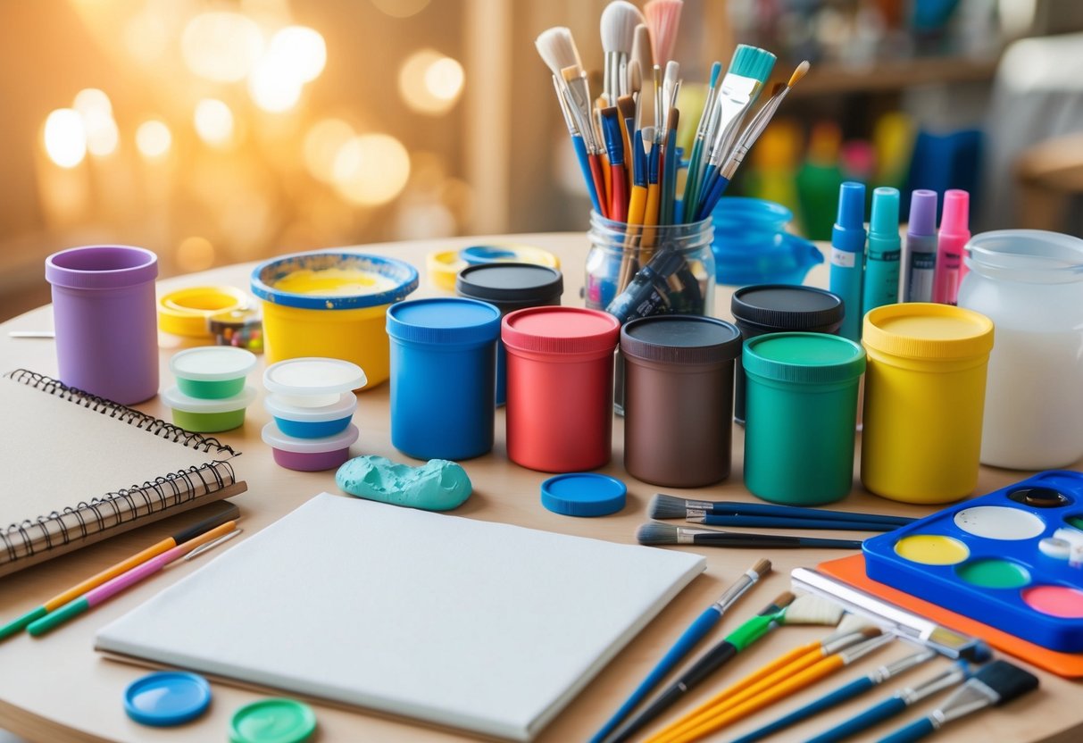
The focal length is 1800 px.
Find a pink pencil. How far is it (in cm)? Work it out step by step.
Position in the image: (123, 580)
Edge pixels: (26, 630), (237, 522)
Size in pixels = √((237 − 26)² + (630 − 522)²) = 237 px
True size ≈ 10.8 cm
Depth = focal length × true size / size in pixels = 1800 × 10.8 / 237 = 82.0 cm
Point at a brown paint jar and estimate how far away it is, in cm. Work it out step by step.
Position in the image: (679, 397)
Edge pixels: (677, 487), (679, 315)
Size in pixels = √((679 − 677)² + (487 − 315)²) = 172 px
True size ≈ 8.9 cm
Depth = focal length × true size / size in pixels = 1800 × 8.9 / 172 = 93.1 cm
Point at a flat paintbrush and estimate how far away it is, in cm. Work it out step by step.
Position in the image: (733, 538)
Edge pixels: (636, 534), (859, 545)
Size in pixels = √((859 − 636)² + (545 − 534)²) = 223 px
True size ≈ 10.9 cm
Depth = focal length × true size / size in pixels = 1800 × 10.9 / 223 = 88.0 cm
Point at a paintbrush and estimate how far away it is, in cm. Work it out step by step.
Position in the image: (757, 508)
Edge pixels: (649, 504), (915, 519)
Size in pixels = √((915 − 649)² + (519 − 504)²) = 266 px
True size ≈ 13.4 cm
Depth = focal length × true size / size in pixels = 1800 × 13.4 / 266 = 90.7 cm
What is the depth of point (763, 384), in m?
0.908
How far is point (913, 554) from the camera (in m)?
0.837
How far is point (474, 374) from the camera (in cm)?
96.4
